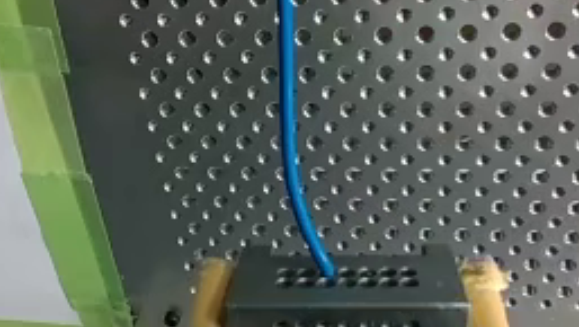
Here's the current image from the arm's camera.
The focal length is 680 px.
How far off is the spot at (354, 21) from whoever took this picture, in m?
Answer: Close to 0.327 meters.
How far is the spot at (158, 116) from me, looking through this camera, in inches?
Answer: About 14.9 inches.
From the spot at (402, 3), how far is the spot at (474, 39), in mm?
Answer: 39 millimeters or so.
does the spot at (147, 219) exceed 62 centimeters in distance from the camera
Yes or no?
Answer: No.
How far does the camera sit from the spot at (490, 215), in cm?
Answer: Around 36.9 centimeters.
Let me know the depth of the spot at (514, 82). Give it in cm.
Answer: I'd estimate 32.7 centimeters.
